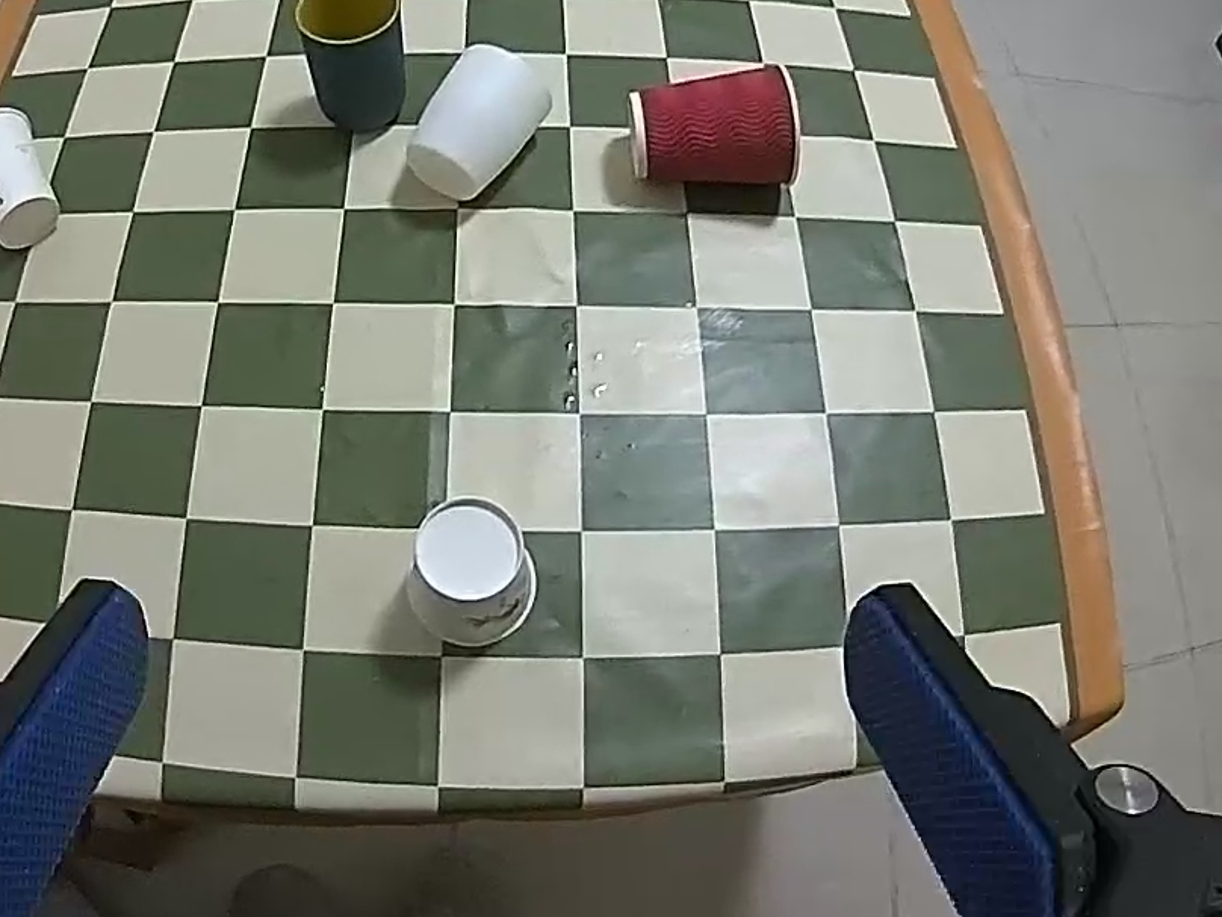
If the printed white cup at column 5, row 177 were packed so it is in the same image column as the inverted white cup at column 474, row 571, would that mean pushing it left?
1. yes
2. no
2

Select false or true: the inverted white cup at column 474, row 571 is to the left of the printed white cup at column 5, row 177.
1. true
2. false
2

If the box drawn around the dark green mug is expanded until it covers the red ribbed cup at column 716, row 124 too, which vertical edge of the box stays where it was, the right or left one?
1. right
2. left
2

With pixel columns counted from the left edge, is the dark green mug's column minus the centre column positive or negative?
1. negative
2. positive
1

